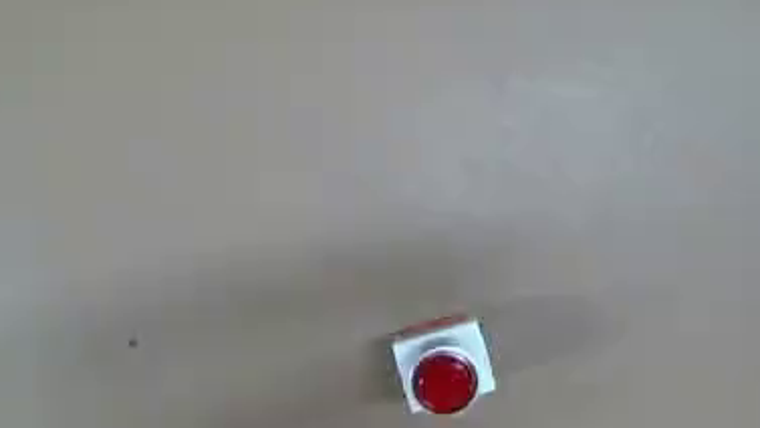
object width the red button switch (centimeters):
2.4
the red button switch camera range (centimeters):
28.6
